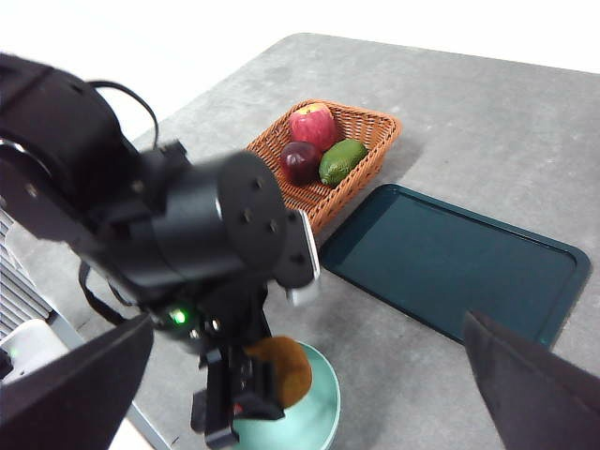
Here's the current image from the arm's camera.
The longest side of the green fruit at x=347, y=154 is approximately 0.074 meters.
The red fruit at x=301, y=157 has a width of 0.054 meters.
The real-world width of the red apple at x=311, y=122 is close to 0.067 meters.
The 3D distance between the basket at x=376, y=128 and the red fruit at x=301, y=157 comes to 0.122 meters.
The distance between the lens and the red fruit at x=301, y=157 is 0.580 meters.
